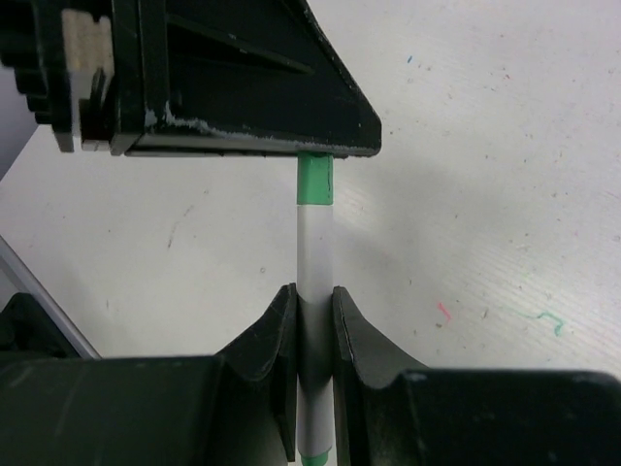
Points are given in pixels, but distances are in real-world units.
From point <479, 247> to point <53, 238> it is 40.2 centimetres.
Point <479, 247> has a depth from the camera of 24.8 centimetres.
Depth comparison of point <460, 364> and point <53, 238>: the farther is point <53, 238>.
Point <56, 173> lies at roughly 41.2 centimetres from the camera.
The camera is separated from point <93, 290> by 35.2 centimetres.
